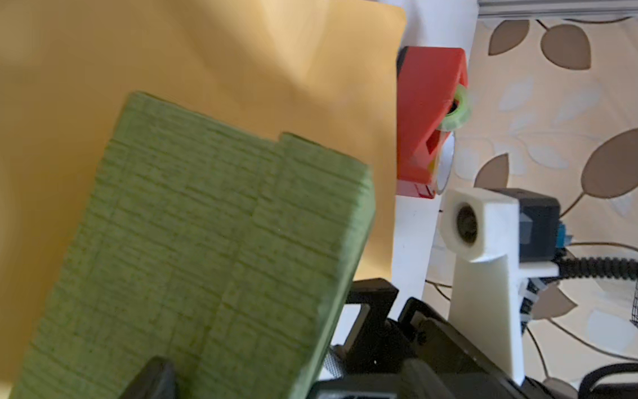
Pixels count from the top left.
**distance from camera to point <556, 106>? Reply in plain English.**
Measured from the camera, point <556, 106> is 0.737 meters away.

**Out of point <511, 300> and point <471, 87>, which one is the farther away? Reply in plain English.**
Depth comparison of point <511, 300> and point <471, 87>: the farther is point <471, 87>.

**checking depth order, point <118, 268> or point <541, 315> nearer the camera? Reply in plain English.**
Depth-wise, of point <118, 268> and point <541, 315>, the nearer is point <118, 268>.

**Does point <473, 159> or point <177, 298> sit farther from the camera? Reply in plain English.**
Comparing point <177, 298> and point <473, 159>, the more distant object is point <473, 159>.

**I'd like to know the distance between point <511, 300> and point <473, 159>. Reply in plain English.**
The distance separating point <511, 300> and point <473, 159> is roughly 0.652 meters.

